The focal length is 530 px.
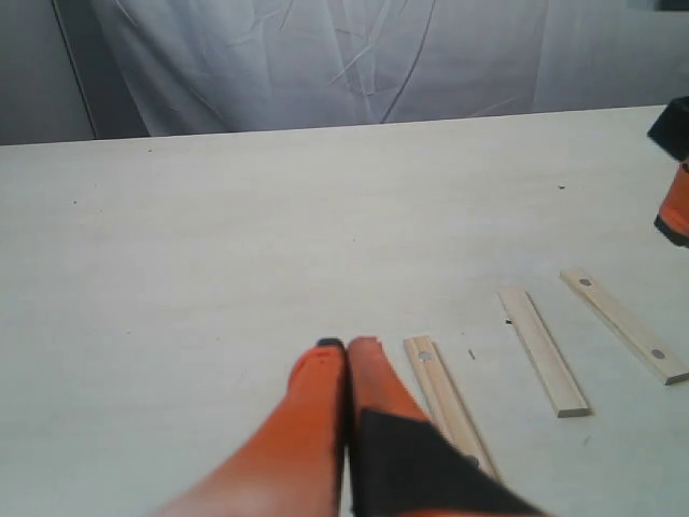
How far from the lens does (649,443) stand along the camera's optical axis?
297 mm

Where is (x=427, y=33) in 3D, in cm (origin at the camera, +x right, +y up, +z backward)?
(11.7, 27.7, -73.4)

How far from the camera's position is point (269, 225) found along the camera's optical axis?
48.3cm

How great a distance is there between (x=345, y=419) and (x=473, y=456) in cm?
21.8

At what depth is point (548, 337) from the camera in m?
0.362

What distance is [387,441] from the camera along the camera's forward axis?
0.076m

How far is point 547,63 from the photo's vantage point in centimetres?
77.1

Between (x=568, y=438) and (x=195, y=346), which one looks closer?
(x=568, y=438)

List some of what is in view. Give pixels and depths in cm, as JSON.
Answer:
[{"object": "holed stick", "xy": [447, 403], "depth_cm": 31.6}]

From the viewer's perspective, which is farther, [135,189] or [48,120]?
[48,120]

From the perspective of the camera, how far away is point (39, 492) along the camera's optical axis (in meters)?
0.281

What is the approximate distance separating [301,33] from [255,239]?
381 millimetres

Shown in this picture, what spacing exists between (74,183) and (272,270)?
0.265 m

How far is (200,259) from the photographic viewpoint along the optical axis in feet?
1.457

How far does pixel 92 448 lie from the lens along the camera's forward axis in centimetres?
30.2

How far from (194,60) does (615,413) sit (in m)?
0.671

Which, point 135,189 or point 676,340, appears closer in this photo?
point 676,340

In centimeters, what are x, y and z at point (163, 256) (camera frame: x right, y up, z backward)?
(-15.1, -1.8, -44.8)
